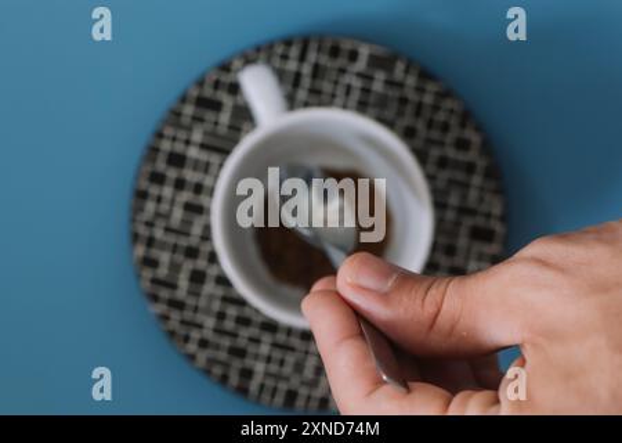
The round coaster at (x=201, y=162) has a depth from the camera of 49.4 centimeters.
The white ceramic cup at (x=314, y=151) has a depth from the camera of 49.8 centimeters.
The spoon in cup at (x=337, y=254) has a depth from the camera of 49.1 centimeters.
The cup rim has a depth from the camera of 46.2 centimeters.
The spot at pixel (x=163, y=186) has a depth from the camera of 49.5 centimeters.
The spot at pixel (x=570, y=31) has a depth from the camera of 51.7 centimeters.
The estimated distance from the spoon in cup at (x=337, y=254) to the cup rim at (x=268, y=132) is 5.6 centimeters.
